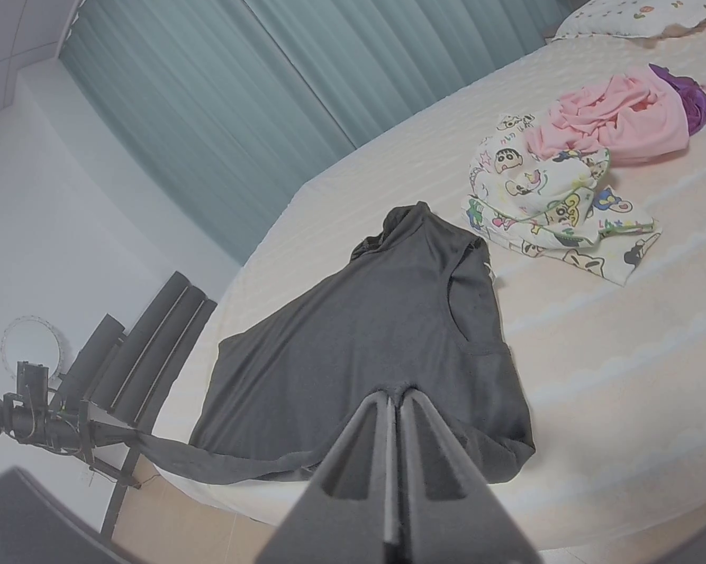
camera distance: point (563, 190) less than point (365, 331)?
yes
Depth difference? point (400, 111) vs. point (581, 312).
By about 1.243 m.
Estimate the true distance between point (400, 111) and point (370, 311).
Just about 1.511 m.
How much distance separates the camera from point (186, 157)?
1.886 m.
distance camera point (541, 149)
It's roughly 0.307 m from the lens.
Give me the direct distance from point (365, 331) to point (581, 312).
Around 0.263 m.
